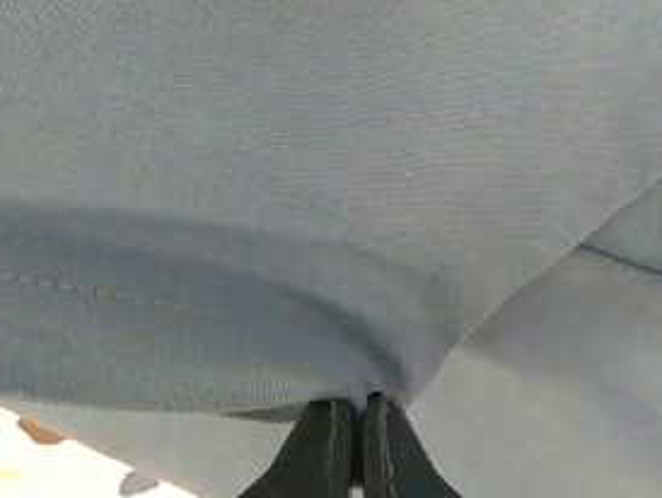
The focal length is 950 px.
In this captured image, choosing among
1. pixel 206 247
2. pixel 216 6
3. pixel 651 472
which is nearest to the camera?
pixel 216 6

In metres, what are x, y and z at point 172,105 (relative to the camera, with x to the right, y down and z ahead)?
(-0.023, -0.021, 0.142)

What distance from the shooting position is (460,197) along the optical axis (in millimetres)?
145

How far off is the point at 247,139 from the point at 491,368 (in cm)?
6.6

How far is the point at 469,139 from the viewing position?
0.461 feet

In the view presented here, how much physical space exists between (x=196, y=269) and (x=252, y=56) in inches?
1.47

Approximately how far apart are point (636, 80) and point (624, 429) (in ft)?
0.243

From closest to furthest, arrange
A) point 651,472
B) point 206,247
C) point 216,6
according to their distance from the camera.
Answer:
point 216,6
point 206,247
point 651,472

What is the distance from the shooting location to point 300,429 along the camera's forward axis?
124 mm

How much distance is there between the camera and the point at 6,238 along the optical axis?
15.5cm

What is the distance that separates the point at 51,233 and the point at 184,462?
69 millimetres

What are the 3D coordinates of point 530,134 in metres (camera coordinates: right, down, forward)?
(0.029, -0.017, 0.140)

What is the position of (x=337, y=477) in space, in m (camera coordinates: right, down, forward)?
(0.001, 0.026, 0.106)

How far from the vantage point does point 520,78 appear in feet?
0.447

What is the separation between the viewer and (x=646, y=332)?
6.59 inches

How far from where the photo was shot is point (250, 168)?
0.146m

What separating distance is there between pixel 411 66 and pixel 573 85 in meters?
0.023

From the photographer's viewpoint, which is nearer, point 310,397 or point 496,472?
point 310,397

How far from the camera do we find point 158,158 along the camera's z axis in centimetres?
14.7

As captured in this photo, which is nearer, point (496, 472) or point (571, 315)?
point (571, 315)

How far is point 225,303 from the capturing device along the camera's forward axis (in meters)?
0.156

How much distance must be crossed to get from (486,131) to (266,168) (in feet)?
0.110
